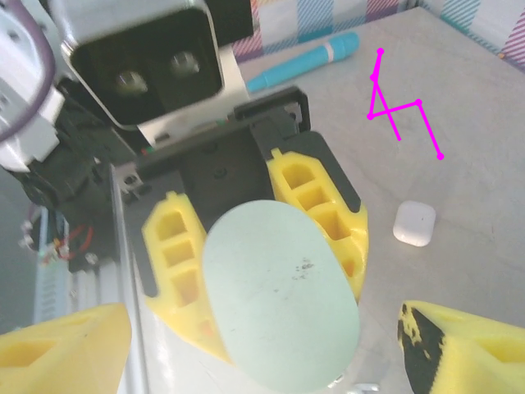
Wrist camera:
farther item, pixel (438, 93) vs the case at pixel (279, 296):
pixel (438, 93)
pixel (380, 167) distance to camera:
47.8 centimeters
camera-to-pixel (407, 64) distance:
60.9 centimeters
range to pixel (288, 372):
8.6 centimeters
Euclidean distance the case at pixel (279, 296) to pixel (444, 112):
55.2 centimeters
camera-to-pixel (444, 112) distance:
52.4 centimeters
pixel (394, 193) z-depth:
44.9 centimeters
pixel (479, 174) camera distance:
44.8 centimeters
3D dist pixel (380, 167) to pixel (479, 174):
13.3 centimeters
